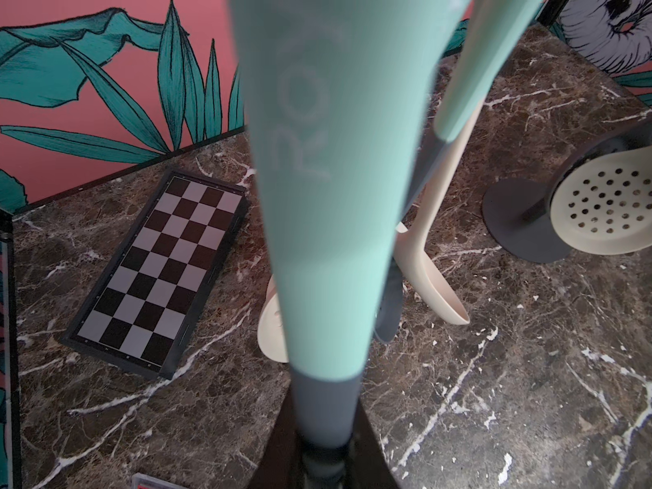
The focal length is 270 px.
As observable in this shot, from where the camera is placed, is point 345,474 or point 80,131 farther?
point 80,131

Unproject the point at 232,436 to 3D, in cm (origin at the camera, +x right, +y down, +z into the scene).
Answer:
(-10.7, 20.2, 31.3)

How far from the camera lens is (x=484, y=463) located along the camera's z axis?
12.11 inches

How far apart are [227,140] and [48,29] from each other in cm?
23.5

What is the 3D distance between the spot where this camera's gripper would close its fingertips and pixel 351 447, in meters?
0.029

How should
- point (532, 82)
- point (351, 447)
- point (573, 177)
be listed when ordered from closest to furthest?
1. point (351, 447)
2. point (573, 177)
3. point (532, 82)

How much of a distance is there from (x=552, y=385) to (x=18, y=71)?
28.68 inches

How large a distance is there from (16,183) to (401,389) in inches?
24.14

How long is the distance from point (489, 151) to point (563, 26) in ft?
1.626

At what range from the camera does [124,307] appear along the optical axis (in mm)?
327

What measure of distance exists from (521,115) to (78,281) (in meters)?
0.782

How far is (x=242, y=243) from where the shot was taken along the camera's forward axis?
1.326 feet

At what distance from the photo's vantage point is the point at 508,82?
1.832ft

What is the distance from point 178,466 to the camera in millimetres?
301

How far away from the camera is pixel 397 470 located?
0.303 meters

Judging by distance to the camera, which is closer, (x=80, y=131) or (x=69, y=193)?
(x=80, y=131)

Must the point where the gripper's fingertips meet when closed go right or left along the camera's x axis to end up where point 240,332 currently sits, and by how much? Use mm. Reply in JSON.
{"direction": "left", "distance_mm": 110}

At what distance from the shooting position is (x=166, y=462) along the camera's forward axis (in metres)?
0.302

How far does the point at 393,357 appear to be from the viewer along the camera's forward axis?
34.7 centimetres

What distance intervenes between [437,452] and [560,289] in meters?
0.270

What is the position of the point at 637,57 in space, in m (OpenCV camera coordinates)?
(0.663, -0.373, 0.585)

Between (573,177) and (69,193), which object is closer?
(573,177)

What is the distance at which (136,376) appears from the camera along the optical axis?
333 millimetres

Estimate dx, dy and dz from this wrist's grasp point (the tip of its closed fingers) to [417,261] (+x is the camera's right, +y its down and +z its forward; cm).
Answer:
(6.5, -3.7, 9.7)

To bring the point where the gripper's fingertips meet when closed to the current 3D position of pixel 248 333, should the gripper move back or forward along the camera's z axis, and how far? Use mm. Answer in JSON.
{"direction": "forward", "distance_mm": 259}

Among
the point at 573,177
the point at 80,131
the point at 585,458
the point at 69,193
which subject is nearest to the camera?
the point at 573,177

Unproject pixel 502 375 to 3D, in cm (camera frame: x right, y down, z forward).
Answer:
(21.5, 14.9, 34.3)
